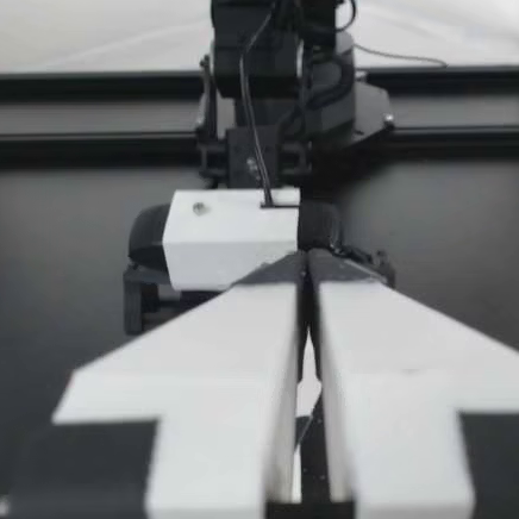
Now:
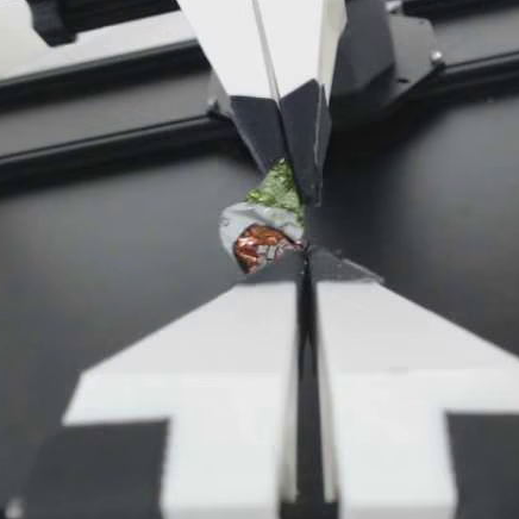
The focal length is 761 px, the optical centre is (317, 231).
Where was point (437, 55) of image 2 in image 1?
[389, 117]
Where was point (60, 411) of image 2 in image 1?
[48, 334]
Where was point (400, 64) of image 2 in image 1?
[358, 120]
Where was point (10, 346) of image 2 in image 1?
[7, 283]
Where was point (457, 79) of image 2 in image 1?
[402, 140]
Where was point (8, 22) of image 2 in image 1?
[22, 26]
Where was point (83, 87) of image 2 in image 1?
[82, 93]
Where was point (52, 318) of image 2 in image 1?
[46, 267]
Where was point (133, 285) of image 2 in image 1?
[117, 251]
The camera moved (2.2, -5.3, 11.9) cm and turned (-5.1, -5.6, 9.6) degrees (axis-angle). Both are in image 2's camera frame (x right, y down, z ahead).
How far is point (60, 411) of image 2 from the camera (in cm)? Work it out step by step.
Match in image 1: (48, 334)
Lens distortion: small
Corrected for the turn = (48, 334) rotated by (5.1, 5.6, -9.6) degrees = (145, 300)
Parallax in y = 300 - 411 = -111 px
Pixels from centre = 300 - 231 = 69 px
Depth = (focal length · move down - pixels from centre · move ahead) / parallax = (761 · (-5.3) - 69 · 11.9) / (-111) = (-4033.3 - 821.1) / (-111) = -4854.4 / (-111) = 43.7 cm
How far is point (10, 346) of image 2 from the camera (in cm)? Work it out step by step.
Match in image 1: (7, 283)
Lens distortion: small
Corrected for the turn = (7, 283) rotated by (5.1, 5.6, -9.6) degrees = (98, 258)
Parallax in x = 98 - 10 = 88 px
Pixels from centre = 98 - 317 = -219 px
Depth = (focal length · move right - pixels from centre · move ahead) / parallax = (761 · 2.2 - (-219) · 11.9) / 88 = (1674.2 - (-2606.1)) / 88 = 4280.3 / 88 = 48.6 cm
